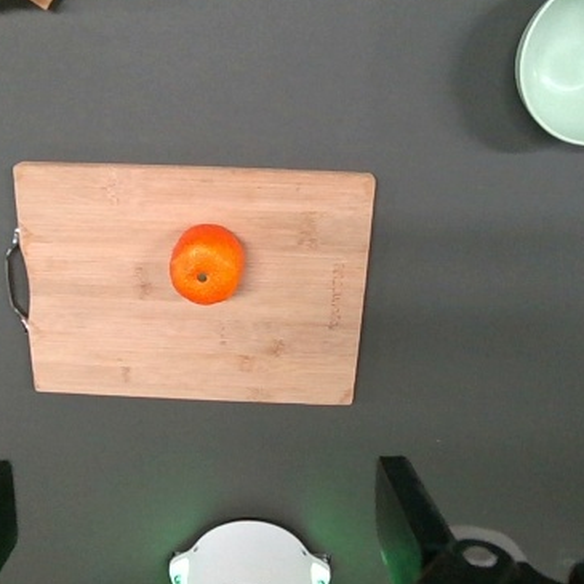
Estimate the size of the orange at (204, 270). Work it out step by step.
Actual size ≈ 7.2 cm
Opposite edges: (194, 302), (219, 226)
Apparent size = √((219 - 194)² + (302 - 226)²) = 80 px
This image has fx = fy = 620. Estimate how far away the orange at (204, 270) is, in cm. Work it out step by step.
Distance = focal length · actual size / apparent size = 620 · 7.2 / 80 = 55.8 cm
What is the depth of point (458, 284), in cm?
60.2
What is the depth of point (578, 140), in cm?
51.4
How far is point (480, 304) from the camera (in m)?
0.61
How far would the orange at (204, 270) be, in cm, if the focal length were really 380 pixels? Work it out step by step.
Distance = focal length · actual size / apparent size = 380 · 7.2 / 80 = 34.2 cm
